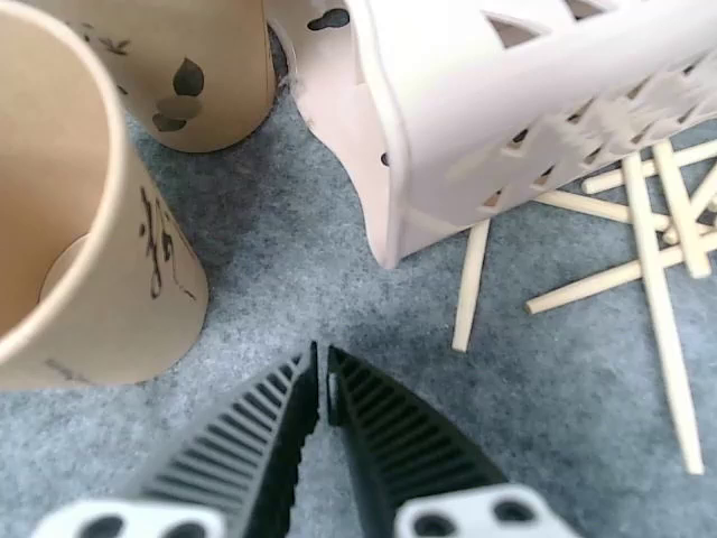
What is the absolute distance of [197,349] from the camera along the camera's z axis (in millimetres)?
164

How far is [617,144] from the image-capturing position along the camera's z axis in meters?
0.14

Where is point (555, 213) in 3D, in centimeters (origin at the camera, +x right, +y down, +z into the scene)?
(7.0, -1.7, 17.2)

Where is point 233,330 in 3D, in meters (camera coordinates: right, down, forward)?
(-0.037, 0.022, 0.167)

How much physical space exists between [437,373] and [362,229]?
54 millimetres

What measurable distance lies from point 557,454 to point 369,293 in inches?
2.96

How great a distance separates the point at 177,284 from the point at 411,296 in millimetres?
75

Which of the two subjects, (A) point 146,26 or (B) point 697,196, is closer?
(A) point 146,26

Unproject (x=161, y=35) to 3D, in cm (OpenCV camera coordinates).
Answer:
(-4.4, -5.5, 12.2)

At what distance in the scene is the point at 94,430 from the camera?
0.15 metres

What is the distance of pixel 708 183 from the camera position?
0.17 meters

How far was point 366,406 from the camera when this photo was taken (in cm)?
10.4

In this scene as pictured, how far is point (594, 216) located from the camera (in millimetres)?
171

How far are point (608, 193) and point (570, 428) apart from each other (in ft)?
0.26

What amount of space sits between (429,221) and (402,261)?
0.04 m

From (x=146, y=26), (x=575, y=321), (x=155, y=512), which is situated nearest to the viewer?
(x=155, y=512)

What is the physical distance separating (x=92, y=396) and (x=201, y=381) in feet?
0.11

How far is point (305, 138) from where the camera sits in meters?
0.18

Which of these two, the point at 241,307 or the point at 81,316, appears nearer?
the point at 81,316

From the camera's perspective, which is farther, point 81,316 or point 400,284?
point 400,284

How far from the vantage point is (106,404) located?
15.7 cm

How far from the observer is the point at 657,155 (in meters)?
0.17

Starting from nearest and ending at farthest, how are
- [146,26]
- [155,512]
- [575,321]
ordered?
[155,512] → [146,26] → [575,321]
